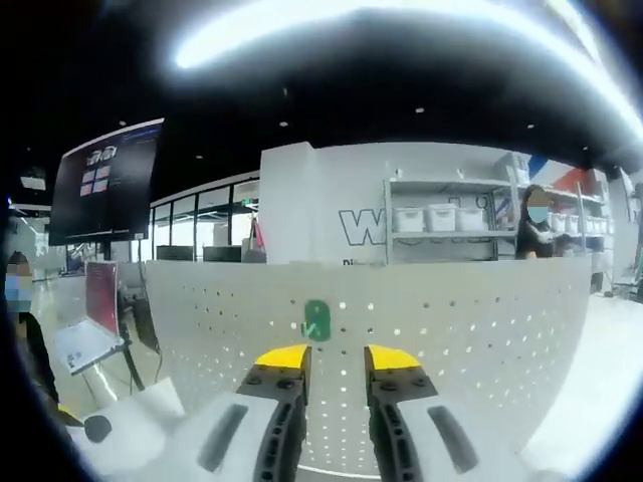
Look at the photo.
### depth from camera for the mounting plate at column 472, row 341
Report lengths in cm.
It's about 16.4 cm away.

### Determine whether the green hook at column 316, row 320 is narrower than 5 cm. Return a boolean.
true

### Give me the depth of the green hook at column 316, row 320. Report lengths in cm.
About 19.8 cm from the camera.

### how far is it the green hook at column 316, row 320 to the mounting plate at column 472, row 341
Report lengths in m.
Estimated: 0.160 m.

